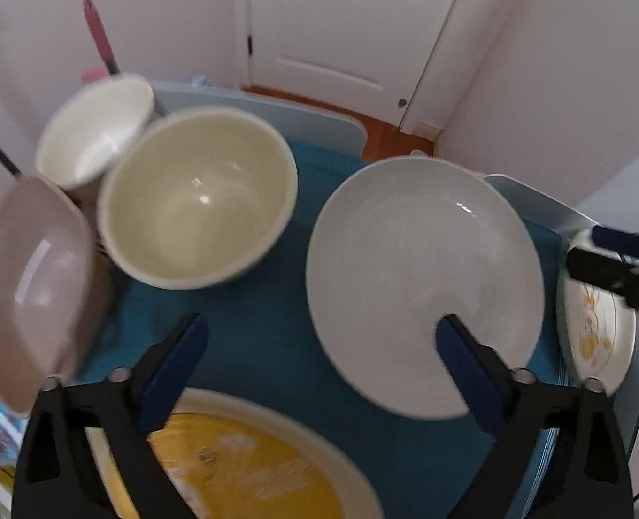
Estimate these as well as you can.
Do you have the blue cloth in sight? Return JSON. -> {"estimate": true}
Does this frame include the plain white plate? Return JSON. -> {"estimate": true}
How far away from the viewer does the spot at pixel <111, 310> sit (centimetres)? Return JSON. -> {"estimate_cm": 16.9}
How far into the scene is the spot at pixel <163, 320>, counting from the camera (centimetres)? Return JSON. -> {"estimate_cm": 17.4}
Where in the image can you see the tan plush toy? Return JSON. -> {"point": null}
